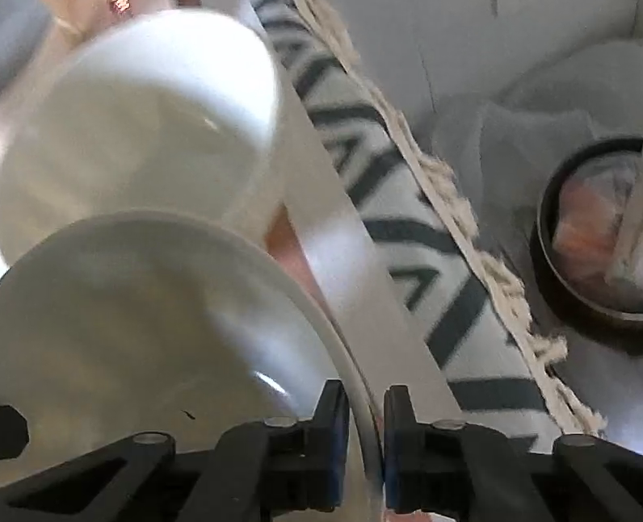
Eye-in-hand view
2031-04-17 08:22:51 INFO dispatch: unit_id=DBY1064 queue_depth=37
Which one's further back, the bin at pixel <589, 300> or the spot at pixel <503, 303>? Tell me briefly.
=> The bin at pixel <589, 300>, I'd say.
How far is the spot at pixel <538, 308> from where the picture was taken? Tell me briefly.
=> About 69.9 cm from the camera.
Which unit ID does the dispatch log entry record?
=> The log entry records the unit ID DBY1064.
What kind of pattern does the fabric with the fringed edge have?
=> It has dark, angular stripes on a pale background.
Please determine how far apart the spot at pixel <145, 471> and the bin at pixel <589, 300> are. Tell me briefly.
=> Close to 62.7 cm.
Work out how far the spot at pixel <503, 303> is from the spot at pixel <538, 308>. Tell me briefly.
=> 47.5 cm
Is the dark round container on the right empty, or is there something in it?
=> There is something in it, including something pinkish-orange.
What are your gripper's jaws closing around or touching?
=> They are on either side of the rim of a pale, rounded container.
